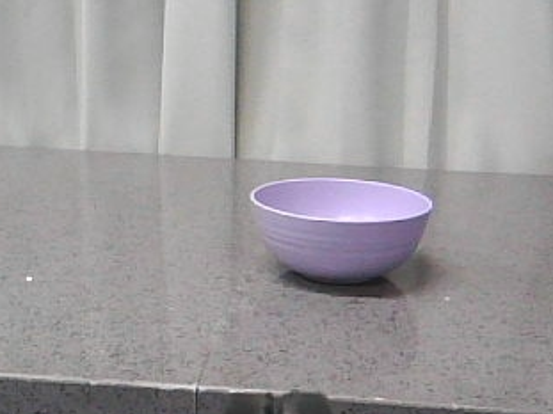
the point at (159, 311) z-depth: 57.5cm
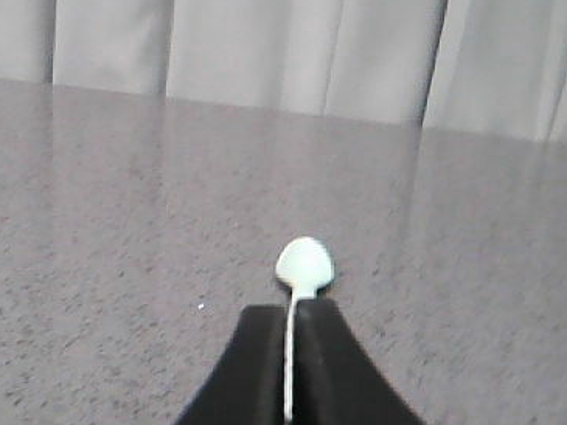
the point at (431, 34) z-depth: 78.0cm
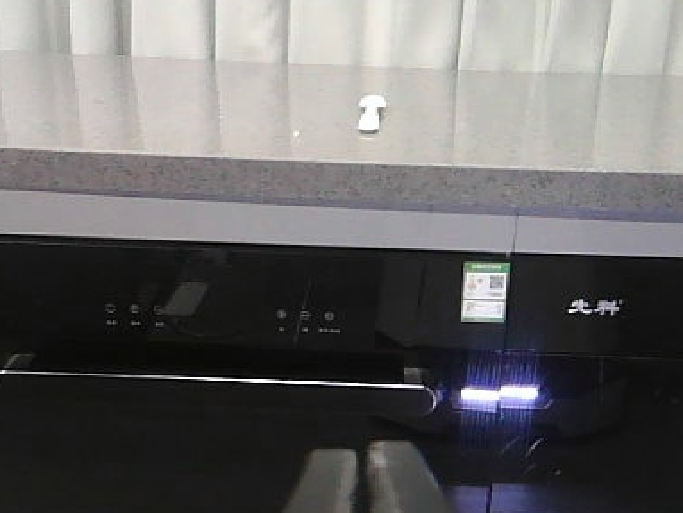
the point at (143, 369) z-depth: 92.2cm
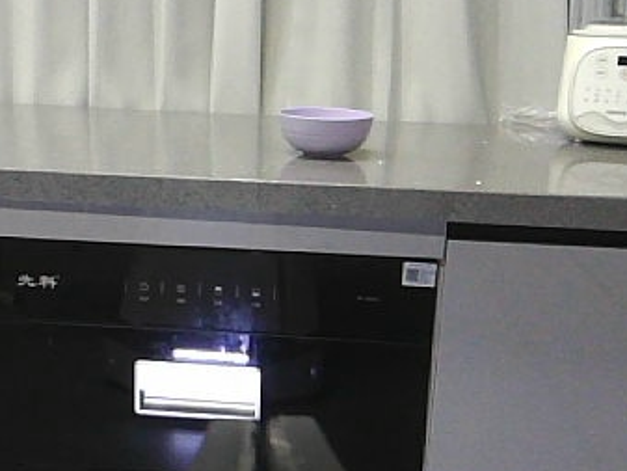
the point at (194, 440) z-depth: 120.0cm
